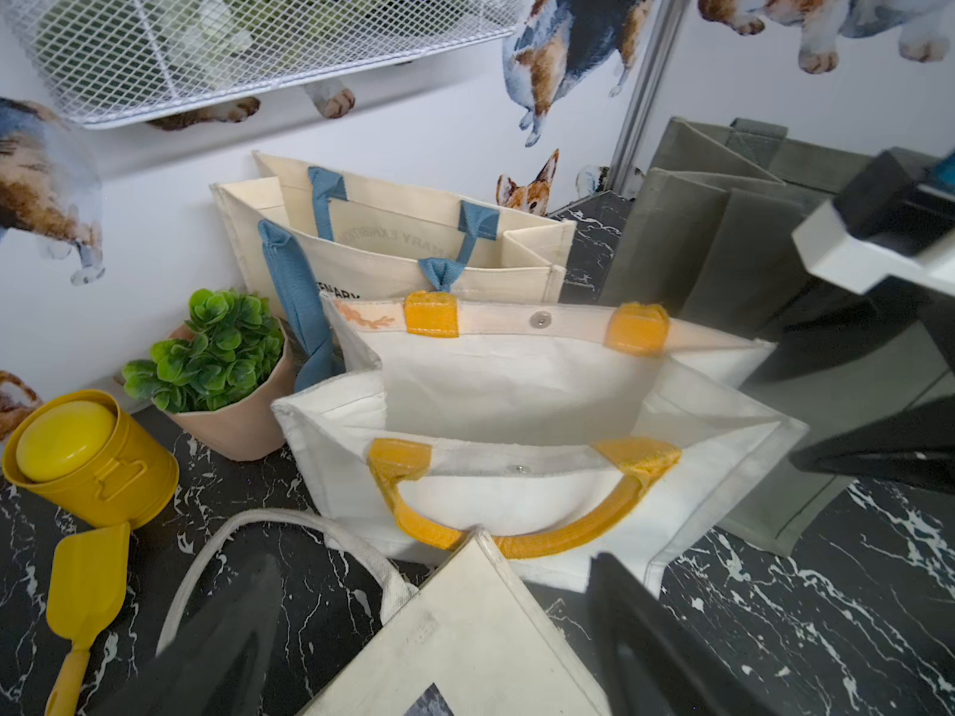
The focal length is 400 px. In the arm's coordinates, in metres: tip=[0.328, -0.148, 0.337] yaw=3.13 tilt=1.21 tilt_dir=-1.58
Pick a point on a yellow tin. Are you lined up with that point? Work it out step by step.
Yellow tin: pixel (86, 453)
Where the gripper would land if it went straight down: (437, 690)
Gap right in the picture ≈ -0.303 m
Gap up in the picture ≈ 0.146 m
Picture right, in the arm's axes = (cos(yaw), sin(yaw)) = (cos(3.13), sin(3.13)) = (-1.000, 0.012)
Picture up, in the arm's axes = (-sin(yaw), cos(yaw)) = (-0.012, -1.000)
Move = gap right * picture right + gap up * picture up = -0.303 * (-1.000, 0.012) + 0.146 * (-0.012, -1.000) = (0.301, -0.150) m
Goal = tip + move = (0.328, -0.148) + (0.301, -0.150) = (0.629, -0.298) m
Distance to move = sqrt(0.301^2 + (-0.150)^2) = 0.336 m
Lined up (within 0.02 m)? 0.336 >= 0.02, so no
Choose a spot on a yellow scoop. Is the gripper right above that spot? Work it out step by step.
Yellow scoop: pixel (84, 582)
Where the gripper would land if it went straight down: (437, 690)
Gap right in the picture ≈ -0.323 m
Gap up in the picture ≈ 0.074 m
Picture right, in the arm's axes = (cos(yaw), sin(yaw)) = (cos(3.13), sin(3.13)) = (-1.000, 0.012)
Picture up, in the arm's axes = (-sin(yaw), cos(yaw)) = (-0.012, -1.000)
Move = gap right * picture right + gap up * picture up = -0.323 * (-1.000, 0.012) + 0.074 * (-0.012, -1.000) = (0.322, -0.078) m
Goal = tip + move = (0.328, -0.148) + (0.322, -0.078) = (0.650, -0.226) m
Distance to move = sqrt(0.322^2 + (-0.078)^2) = 0.331 m
Lined up (within 0.02 m)? 0.331 >= 0.02, so no
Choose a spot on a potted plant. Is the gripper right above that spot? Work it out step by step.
Potted plant: pixel (223, 372)
Where the gripper would land if it went straight down: (437, 690)
Gap right in the picture ≈ -0.194 m
Gap up in the picture ≈ 0.206 m
Picture right, in the arm's axes = (cos(yaw), sin(yaw)) = (cos(3.13), sin(3.13)) = (-1.000, 0.012)
Picture up, in the arm's axes = (-sin(yaw), cos(yaw)) = (-0.012, -1.000)
Move = gap right * picture right + gap up * picture up = -0.194 * (-1.000, 0.012) + 0.206 * (-0.012, -1.000) = (0.192, -0.208) m
Goal = tip + move = (0.328, -0.148) + (0.192, -0.208) = (0.520, -0.356) m
Distance to move = sqrt(0.192^2 + (-0.208)^2) = 0.283 m
Lined up (within 0.02 m)? 0.283 >= 0.02, so no
